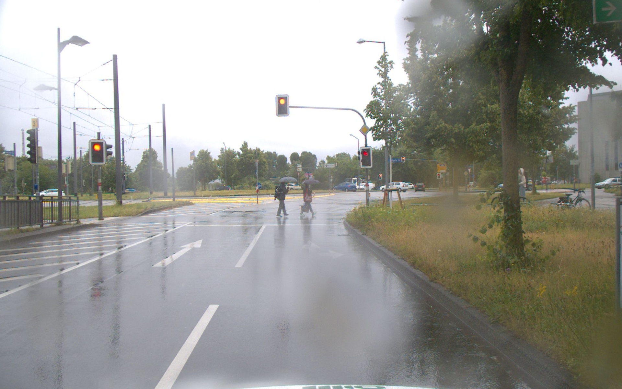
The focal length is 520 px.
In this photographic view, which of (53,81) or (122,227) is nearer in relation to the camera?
(122,227)

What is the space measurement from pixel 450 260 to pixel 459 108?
24.7 metres

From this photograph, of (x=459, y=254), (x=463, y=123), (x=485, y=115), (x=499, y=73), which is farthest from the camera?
(x=463, y=123)

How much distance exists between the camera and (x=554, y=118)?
131ft

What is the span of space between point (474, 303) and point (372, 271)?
61.7 feet

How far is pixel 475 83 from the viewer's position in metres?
9.82

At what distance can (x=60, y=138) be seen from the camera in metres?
18.0

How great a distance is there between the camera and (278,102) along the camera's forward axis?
2544 cm

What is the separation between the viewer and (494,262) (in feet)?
26.7

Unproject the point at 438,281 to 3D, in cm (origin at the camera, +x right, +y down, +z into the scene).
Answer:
(179, 126, 768)

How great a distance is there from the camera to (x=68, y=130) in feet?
71.8

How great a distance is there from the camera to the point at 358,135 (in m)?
25.6

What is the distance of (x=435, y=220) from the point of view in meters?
15.3

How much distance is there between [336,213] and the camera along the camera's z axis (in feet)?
206

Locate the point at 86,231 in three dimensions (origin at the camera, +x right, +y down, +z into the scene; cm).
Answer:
(-761, 127, 1733)

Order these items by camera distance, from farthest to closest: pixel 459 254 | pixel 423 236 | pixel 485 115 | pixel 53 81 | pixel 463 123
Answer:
pixel 463 123
pixel 485 115
pixel 53 81
pixel 423 236
pixel 459 254

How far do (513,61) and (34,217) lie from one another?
14.1m

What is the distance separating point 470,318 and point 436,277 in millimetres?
1841

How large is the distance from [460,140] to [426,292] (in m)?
25.1

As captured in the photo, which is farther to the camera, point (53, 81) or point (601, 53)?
point (53, 81)

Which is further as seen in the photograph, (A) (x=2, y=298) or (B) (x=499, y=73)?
(B) (x=499, y=73)

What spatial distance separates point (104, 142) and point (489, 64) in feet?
57.0

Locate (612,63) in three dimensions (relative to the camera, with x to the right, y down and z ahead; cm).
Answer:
(441, -182, 779)
